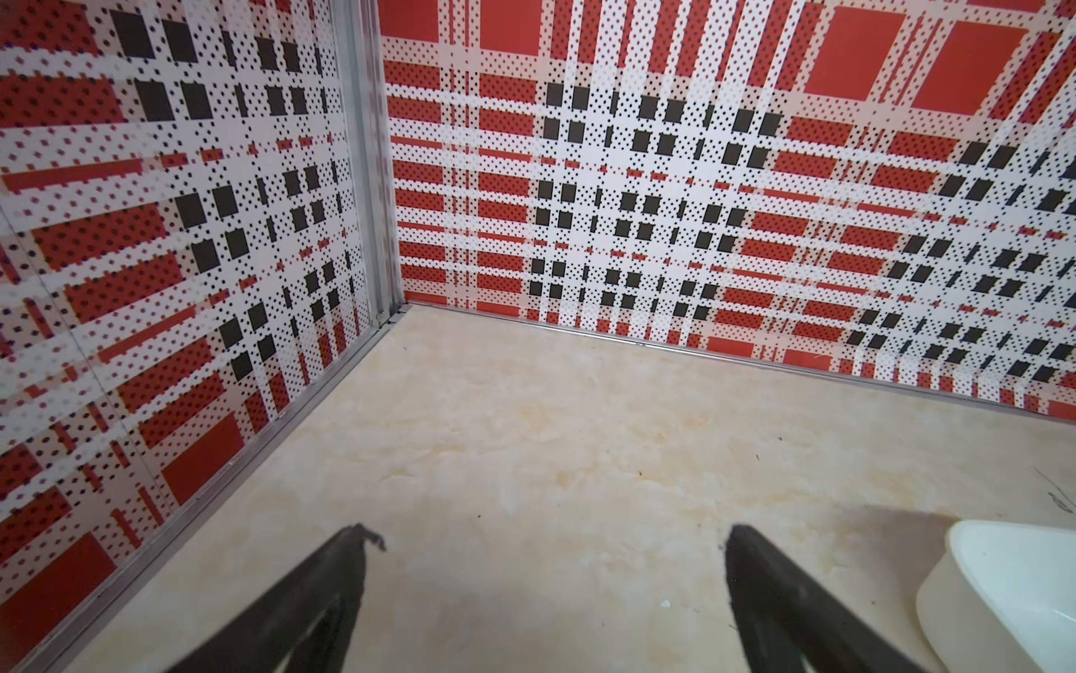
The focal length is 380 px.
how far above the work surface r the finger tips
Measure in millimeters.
167 mm
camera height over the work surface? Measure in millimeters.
257 mm
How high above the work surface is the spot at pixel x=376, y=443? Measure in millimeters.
0 mm
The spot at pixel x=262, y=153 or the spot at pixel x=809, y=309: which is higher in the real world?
the spot at pixel x=262, y=153
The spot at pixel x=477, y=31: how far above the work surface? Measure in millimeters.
323 mm
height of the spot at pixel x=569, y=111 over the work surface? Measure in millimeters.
259 mm
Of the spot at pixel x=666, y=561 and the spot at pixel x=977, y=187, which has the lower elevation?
the spot at pixel x=666, y=561
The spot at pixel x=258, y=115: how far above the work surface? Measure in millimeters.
233 mm
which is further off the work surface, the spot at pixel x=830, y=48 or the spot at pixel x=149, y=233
the spot at pixel x=830, y=48
